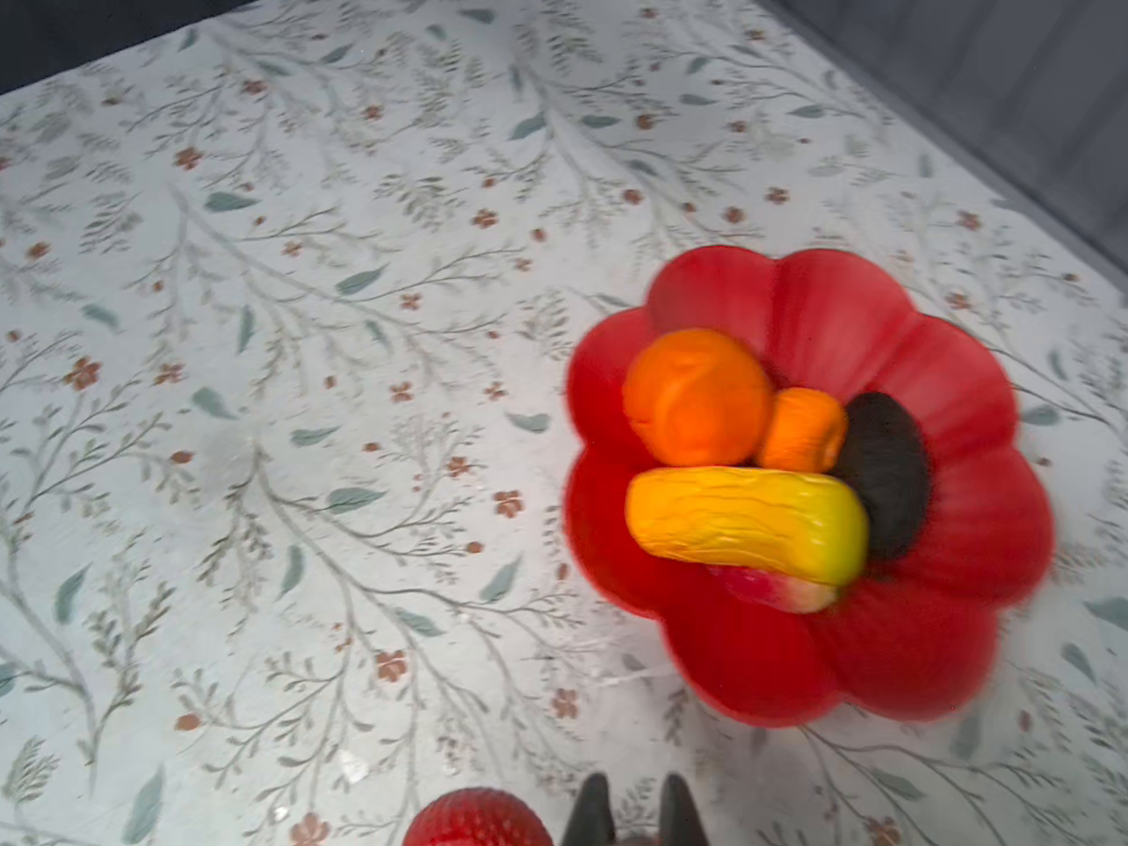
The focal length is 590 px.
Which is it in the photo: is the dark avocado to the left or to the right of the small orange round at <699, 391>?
right
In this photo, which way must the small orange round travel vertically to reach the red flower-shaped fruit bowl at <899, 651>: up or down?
down
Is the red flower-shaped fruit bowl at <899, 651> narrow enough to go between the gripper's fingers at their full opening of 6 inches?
nope
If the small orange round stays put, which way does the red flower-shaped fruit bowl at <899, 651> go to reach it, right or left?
left
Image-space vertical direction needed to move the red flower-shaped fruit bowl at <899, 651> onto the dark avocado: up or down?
up
